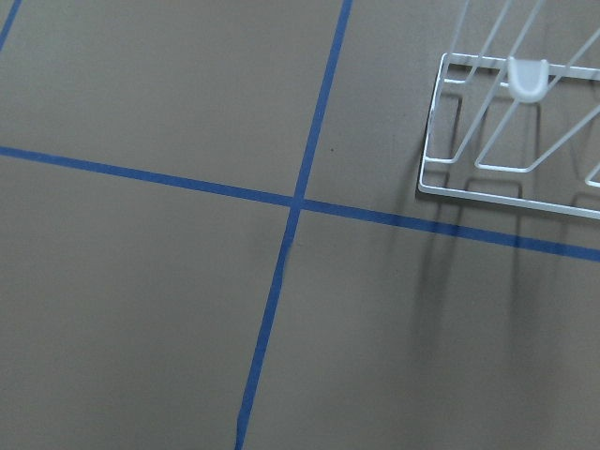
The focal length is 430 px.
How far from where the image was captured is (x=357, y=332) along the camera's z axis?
361mm

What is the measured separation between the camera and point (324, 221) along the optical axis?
38.9 cm

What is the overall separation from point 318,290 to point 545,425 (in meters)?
0.20

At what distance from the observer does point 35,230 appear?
437mm

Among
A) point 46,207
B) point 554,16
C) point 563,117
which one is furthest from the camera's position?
point 46,207

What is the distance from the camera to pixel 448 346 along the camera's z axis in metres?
0.35

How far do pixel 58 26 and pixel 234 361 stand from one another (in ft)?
1.42

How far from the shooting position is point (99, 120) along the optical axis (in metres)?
0.46

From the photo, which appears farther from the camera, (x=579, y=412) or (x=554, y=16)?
(x=554, y=16)

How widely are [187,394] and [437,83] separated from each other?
1.159ft

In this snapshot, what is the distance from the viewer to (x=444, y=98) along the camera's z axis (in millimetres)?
395

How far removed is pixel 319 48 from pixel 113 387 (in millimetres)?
374

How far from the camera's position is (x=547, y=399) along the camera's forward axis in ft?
1.07

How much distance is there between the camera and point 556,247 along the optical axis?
35.2 cm

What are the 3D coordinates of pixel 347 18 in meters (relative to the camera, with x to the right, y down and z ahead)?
(0.047, -0.208, 0.438)

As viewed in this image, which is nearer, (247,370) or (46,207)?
(247,370)

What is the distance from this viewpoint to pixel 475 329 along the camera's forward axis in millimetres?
347

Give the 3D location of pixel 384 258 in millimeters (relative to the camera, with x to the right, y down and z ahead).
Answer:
(72, 30, 373)

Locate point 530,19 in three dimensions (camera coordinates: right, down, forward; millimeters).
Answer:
(212, -189, 399)

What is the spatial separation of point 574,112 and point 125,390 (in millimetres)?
461

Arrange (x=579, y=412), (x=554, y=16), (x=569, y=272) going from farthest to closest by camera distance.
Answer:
(x=554, y=16) → (x=569, y=272) → (x=579, y=412)

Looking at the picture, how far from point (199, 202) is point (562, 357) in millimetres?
333

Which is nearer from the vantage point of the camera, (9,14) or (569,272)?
(569,272)
